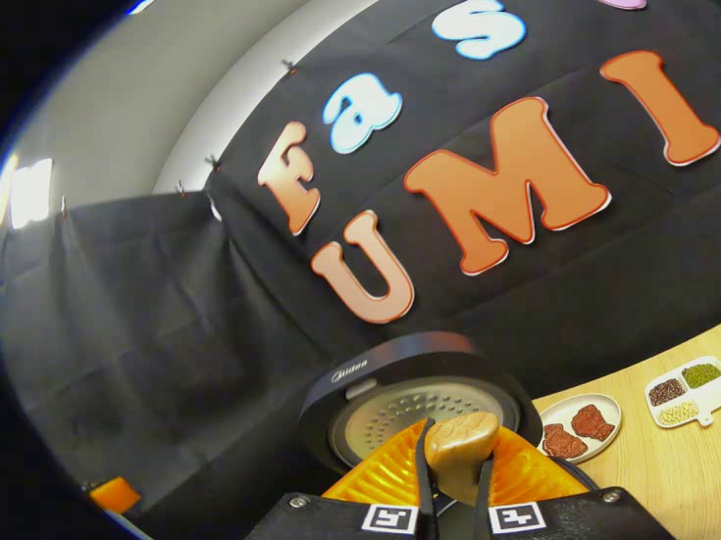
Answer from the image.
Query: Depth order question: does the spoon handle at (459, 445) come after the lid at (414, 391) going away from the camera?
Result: nope
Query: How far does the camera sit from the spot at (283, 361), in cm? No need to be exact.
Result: 95 cm
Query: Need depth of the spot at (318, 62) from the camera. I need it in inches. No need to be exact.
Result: 30 in
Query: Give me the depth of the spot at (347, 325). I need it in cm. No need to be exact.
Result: 100 cm
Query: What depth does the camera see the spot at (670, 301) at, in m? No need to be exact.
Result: 0.39 m
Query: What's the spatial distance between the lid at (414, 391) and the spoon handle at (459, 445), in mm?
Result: 136 mm
